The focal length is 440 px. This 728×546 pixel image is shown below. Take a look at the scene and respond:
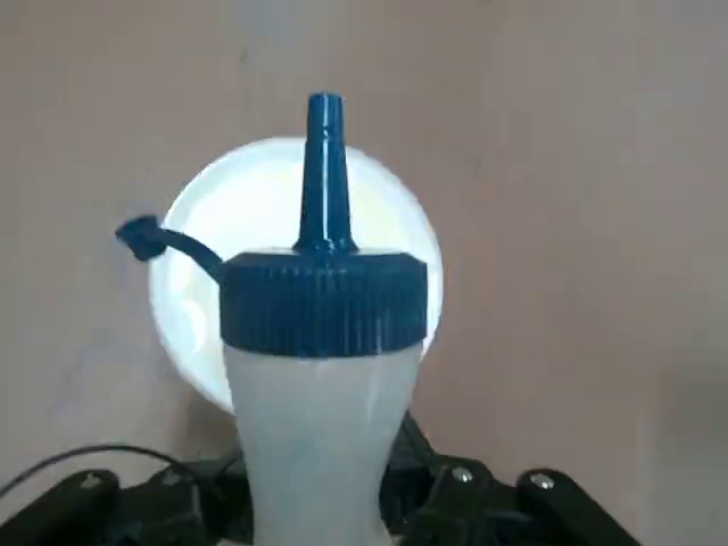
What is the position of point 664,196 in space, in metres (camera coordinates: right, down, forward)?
(0.294, -0.081, 0.432)

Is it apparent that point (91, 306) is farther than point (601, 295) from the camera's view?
No

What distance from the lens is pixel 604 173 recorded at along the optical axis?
411 mm

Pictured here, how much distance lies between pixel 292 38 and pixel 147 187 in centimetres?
15.9

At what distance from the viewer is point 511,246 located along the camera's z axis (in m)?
0.361

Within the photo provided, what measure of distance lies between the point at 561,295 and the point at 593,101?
0.659ft

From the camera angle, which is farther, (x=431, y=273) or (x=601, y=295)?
(x=601, y=295)

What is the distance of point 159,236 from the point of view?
264mm

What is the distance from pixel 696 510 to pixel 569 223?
0.883 ft

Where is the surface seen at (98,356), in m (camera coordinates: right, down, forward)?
(-0.157, 0.046, 0.255)

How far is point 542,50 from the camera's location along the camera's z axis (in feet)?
1.356

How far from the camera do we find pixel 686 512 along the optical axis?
372 mm

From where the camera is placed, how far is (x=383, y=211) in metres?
0.314

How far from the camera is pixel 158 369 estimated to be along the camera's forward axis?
10.41 inches

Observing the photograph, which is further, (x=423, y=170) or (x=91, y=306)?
(x=423, y=170)

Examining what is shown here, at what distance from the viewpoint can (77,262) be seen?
26.0 cm

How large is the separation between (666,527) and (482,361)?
0.217 m

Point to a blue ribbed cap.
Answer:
[322,307]
